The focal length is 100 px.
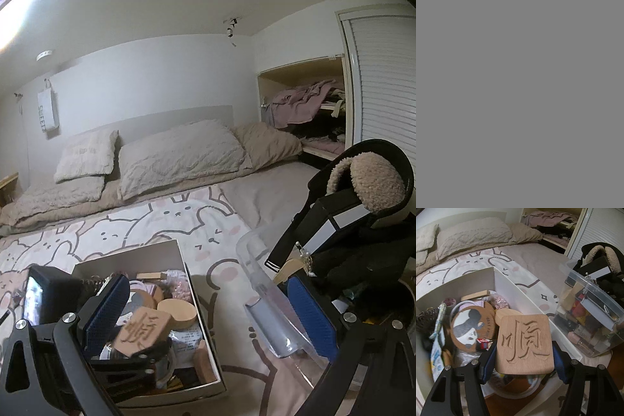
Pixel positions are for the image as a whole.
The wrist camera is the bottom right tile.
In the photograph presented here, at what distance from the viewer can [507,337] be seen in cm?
10.8

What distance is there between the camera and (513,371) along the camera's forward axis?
3.28 inches

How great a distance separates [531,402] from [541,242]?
1259 millimetres

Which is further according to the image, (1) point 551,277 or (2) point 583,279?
(1) point 551,277

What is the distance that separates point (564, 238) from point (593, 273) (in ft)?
3.170

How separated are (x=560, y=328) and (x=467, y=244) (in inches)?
32.10

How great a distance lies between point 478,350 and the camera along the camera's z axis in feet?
0.477

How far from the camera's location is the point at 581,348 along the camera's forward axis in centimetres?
24.9

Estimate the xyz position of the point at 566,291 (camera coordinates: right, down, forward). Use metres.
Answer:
(0.122, -0.057, 0.239)

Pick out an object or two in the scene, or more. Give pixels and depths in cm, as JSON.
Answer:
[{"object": "wooden tile", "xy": [524, 343], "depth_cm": 10.2}, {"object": "cluttered box", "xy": [508, 283], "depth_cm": 22.6}]

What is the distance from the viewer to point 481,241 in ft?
1.929

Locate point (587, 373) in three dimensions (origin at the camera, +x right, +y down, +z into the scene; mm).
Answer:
(55, 49, 55)

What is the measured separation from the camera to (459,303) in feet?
0.695

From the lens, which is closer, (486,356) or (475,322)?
(486,356)

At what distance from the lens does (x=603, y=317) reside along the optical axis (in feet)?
0.431

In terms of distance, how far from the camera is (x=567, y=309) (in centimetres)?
24.1

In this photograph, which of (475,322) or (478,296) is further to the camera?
(478,296)

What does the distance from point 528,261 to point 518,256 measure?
7.8 cm
